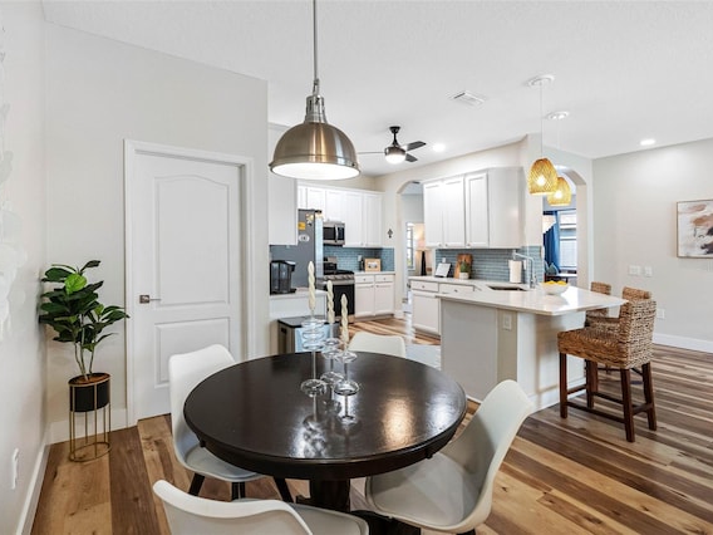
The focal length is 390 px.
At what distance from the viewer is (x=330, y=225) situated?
691cm

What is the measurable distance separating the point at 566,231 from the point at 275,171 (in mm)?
9316

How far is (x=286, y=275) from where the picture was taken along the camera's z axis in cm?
416

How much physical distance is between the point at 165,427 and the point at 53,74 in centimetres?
258

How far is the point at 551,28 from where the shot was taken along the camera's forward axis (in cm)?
264

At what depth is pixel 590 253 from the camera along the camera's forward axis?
6123 millimetres

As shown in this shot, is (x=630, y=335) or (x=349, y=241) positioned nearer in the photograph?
(x=630, y=335)

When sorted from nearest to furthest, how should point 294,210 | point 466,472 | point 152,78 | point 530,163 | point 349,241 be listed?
point 466,472 < point 152,78 < point 294,210 < point 530,163 < point 349,241

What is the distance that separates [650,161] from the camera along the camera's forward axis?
5.63m

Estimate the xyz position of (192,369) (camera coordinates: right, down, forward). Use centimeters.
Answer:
(-86, 53, 200)

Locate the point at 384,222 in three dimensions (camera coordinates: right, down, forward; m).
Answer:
(0.54, -0.86, 7.54)

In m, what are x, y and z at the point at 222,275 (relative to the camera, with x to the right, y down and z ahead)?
(-1.15, 0.07, 3.31)

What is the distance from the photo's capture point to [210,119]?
3166mm

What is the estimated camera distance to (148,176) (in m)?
2.96

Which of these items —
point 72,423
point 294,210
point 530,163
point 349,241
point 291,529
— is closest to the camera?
point 291,529

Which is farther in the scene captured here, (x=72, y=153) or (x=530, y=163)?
(x=530, y=163)

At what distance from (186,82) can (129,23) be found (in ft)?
1.78

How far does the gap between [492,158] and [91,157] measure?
15.8ft

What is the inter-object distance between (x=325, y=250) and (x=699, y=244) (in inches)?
215

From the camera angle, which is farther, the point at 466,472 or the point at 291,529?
the point at 466,472

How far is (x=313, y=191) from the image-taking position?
22.0ft

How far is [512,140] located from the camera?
5166 mm

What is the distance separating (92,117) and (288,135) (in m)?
1.88
